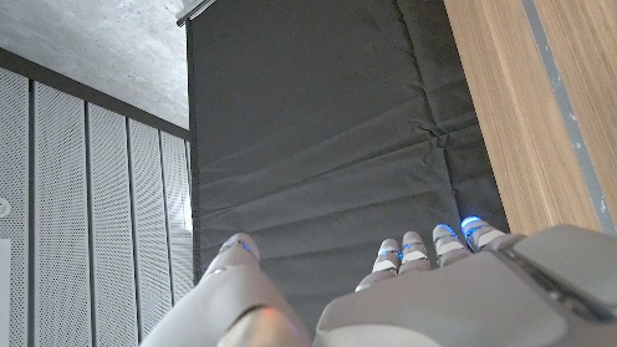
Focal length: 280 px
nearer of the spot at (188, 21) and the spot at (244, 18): The spot at (244, 18)
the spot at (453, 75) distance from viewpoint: 24 inches
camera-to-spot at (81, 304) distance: 46 inches
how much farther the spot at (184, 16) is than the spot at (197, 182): 9 inches
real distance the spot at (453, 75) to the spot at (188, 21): 40 inches
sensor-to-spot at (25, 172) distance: 47 inches
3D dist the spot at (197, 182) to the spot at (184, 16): 25 inches
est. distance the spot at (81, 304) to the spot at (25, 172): 20 inches
